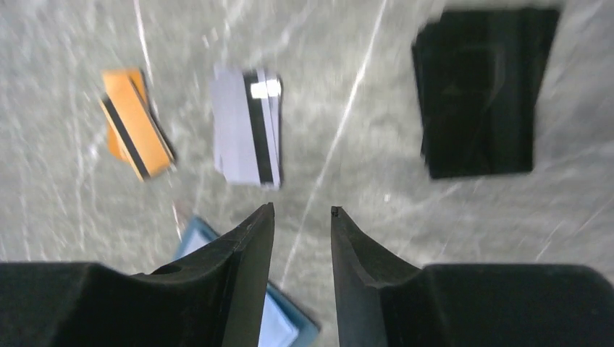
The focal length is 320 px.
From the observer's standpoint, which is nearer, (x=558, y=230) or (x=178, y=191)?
(x=558, y=230)

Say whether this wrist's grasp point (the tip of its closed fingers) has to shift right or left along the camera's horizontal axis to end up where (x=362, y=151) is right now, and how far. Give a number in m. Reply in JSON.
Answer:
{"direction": "right", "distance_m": 0.039}

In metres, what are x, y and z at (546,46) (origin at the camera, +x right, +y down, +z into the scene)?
(0.116, -0.063, 0.155)

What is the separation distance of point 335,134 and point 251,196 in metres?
0.096

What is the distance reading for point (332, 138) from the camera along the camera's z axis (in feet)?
0.719

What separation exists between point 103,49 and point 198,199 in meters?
0.168

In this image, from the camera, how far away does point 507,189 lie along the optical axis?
7.15 inches

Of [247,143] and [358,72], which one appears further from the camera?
[247,143]

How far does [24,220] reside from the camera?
1.562ft

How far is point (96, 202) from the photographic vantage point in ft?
1.224

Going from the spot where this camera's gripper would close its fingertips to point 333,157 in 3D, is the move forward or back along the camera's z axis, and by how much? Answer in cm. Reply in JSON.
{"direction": "forward", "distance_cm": 7.4}

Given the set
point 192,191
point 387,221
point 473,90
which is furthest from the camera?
point 192,191

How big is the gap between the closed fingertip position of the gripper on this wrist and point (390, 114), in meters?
0.091

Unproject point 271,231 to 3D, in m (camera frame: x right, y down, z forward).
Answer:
(-0.018, 0.026, 0.137)

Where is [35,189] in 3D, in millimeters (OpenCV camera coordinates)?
(-386, 25, 432)

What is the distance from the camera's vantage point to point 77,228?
0.412m

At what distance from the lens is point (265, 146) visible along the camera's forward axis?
0.789 ft

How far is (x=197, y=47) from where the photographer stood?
0.245m

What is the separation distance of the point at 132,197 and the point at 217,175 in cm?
13.2

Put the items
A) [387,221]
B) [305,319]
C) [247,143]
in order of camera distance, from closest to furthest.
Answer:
[387,221] < [247,143] < [305,319]

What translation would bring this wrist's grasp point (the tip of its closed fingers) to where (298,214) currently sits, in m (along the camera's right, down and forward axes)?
(-0.005, 0.015, 0.101)

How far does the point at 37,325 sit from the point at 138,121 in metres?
0.300

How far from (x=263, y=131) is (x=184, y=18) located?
109 millimetres

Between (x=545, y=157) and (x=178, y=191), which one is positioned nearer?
(x=545, y=157)

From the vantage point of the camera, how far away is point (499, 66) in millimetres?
161

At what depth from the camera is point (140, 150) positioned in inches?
11.85

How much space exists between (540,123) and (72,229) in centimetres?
52.3
